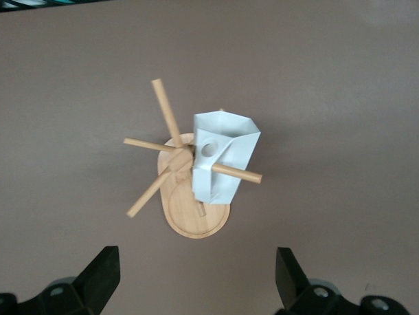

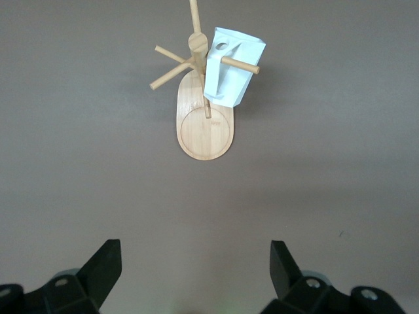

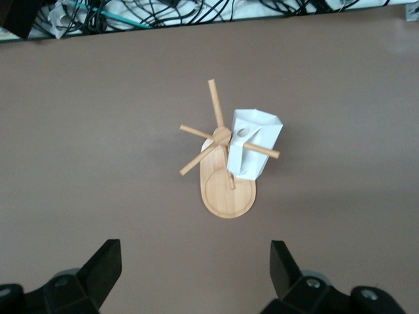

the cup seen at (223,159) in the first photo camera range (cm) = 29.8
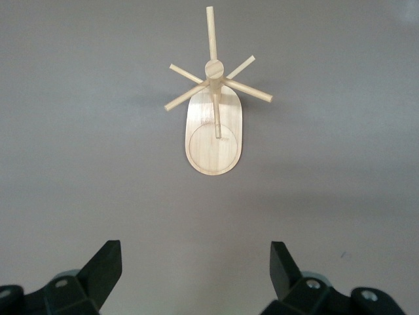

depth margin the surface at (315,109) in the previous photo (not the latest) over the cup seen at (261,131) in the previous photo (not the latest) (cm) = 24.3
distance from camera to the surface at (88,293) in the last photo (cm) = 11.4
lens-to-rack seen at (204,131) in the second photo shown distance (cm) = 61.0
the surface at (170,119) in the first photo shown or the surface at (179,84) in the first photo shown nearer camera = surface at (170,119) in the first photo shown
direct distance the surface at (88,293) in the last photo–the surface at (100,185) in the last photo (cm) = 57.7
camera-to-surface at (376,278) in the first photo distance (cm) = 59.5
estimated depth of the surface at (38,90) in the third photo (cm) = 67.8
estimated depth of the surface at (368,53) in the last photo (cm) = 59.6
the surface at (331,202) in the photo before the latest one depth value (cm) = 63.0
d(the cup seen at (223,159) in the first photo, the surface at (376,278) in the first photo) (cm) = 54.9
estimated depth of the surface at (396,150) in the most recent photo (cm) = 62.1
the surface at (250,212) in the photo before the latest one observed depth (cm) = 64.5
